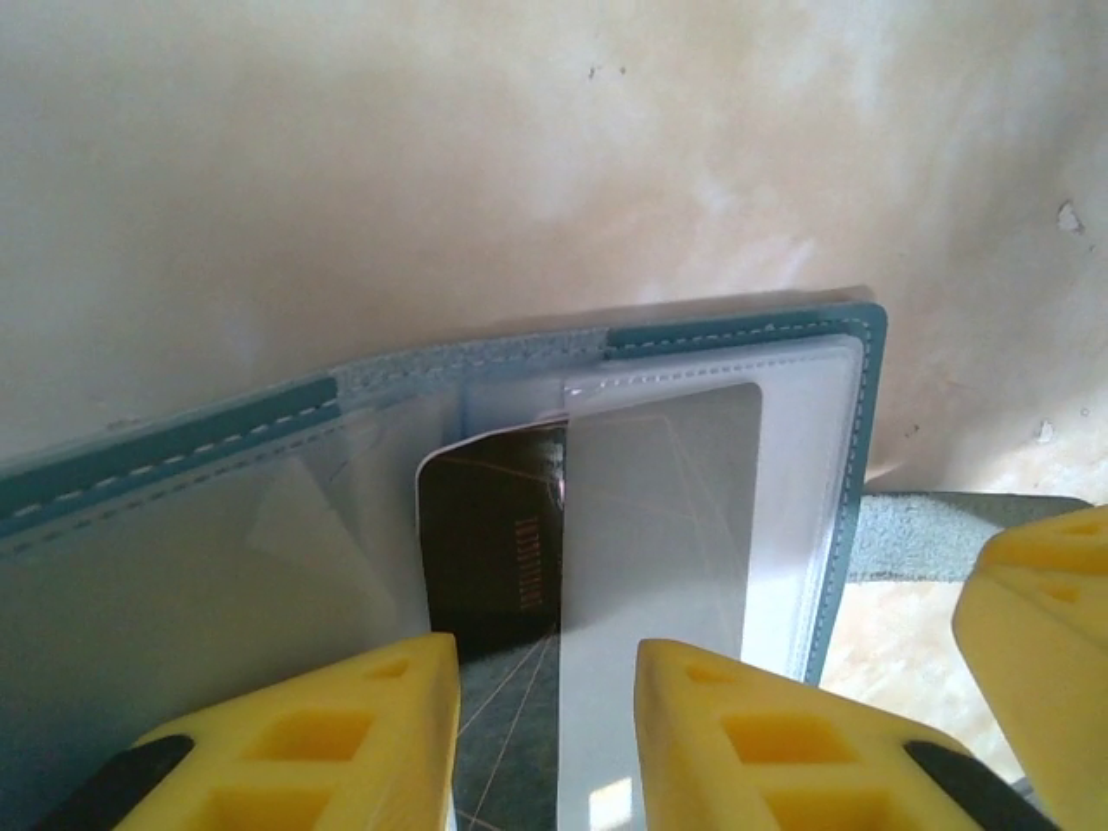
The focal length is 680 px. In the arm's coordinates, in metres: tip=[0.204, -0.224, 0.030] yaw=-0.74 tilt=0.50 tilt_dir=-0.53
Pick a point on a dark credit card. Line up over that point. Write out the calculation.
Dark credit card: at (494, 554)
Where the gripper would land: (525, 640)
Offset right in the image: about -0.004 m
Offset up in the image: about 0.015 m
Image right, in the arm's axes = (cos(yaw), sin(yaw)) = (cos(-0.74), sin(-0.74)) = (0.738, -0.674)
Image up, in the arm's axes = (-sin(yaw), cos(yaw)) = (0.674, 0.738)
Move = offset right * image right + offset up * image up = -0.004 * (0.738, -0.674) + 0.015 * (0.674, 0.738) = (0.007, 0.014) m
New position = tip + move = (0.204, -0.224) + (0.007, 0.014) = (0.211, -0.210) m
Distance to move = sqrt(0.007^2 + 0.014^2) = 0.016 m
Already lined up (within 0.02 m)? 0.016 < 0.02, so yes
